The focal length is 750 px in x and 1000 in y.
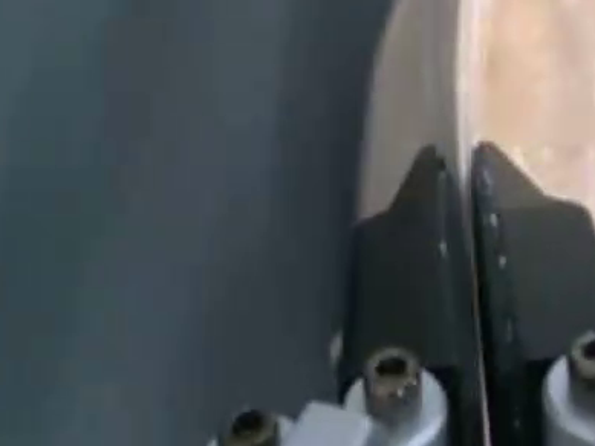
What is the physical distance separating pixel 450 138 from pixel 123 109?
0.065 m

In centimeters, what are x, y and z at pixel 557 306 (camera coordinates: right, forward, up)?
(3.8, 10.6, -0.9)

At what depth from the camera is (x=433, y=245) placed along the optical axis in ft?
0.395

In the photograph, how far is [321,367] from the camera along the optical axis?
17.7 cm

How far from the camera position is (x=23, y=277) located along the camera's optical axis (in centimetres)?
13.4

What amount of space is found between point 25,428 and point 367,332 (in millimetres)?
58

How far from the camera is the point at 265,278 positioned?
169 mm

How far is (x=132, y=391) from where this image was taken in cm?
14.2

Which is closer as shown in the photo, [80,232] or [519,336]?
[519,336]

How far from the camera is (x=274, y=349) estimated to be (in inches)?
6.56

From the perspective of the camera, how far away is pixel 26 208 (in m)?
0.136

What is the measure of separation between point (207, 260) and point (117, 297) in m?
0.022

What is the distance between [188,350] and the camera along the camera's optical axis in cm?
15.2

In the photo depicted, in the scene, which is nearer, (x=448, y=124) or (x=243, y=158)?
(x=448, y=124)

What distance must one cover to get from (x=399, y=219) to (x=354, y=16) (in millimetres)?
96

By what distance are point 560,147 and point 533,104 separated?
13mm

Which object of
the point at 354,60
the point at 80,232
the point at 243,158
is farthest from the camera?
the point at 354,60

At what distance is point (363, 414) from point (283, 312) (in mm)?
73

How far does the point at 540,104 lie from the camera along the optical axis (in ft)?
0.650

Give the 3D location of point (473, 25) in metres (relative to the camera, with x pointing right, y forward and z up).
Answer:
(0.036, 0.145, 0.030)

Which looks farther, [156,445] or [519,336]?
[156,445]

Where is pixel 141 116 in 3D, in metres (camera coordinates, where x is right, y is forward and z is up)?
(-0.031, 0.156, 0.017)

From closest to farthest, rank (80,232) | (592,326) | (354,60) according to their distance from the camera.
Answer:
(592,326), (80,232), (354,60)
